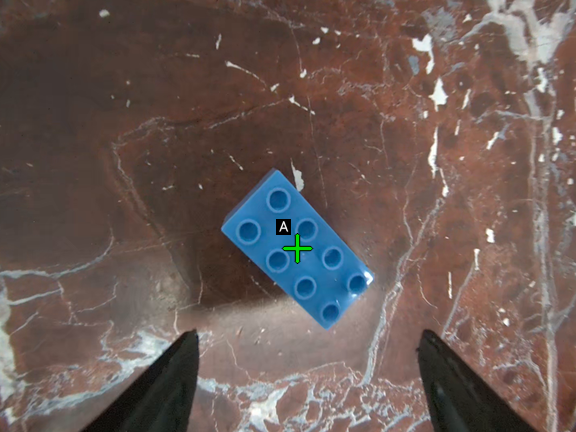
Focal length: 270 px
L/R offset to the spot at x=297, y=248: left 0.3 centimeters
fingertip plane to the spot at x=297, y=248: 3.0 centimeters
